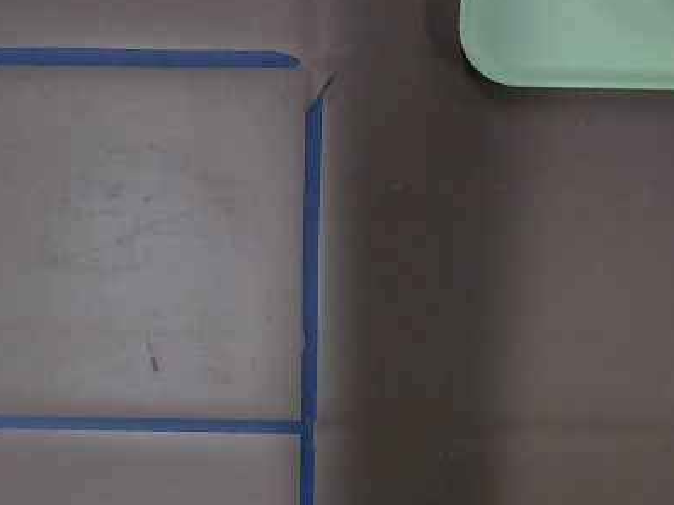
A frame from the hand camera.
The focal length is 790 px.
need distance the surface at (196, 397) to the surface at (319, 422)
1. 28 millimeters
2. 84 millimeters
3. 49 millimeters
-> 2
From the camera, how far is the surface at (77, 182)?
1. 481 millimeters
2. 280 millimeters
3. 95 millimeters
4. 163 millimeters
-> 1
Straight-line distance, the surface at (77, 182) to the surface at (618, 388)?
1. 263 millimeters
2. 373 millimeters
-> 2
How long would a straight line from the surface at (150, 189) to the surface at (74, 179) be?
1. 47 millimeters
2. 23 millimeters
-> 1
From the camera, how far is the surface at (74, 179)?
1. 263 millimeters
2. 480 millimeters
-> 2
